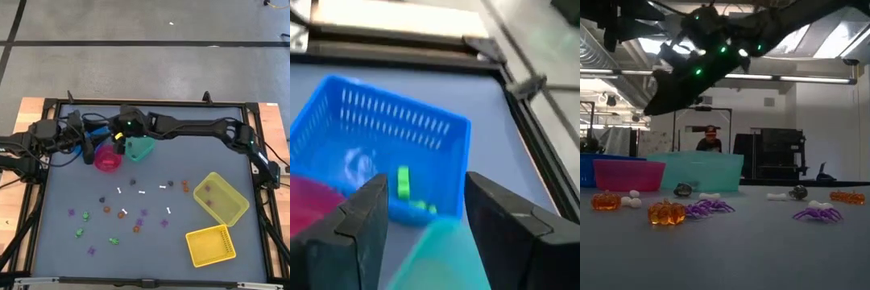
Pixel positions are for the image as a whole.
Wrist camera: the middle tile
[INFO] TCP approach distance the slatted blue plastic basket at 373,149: 17.1 cm.
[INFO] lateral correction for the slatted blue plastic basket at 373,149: Left.
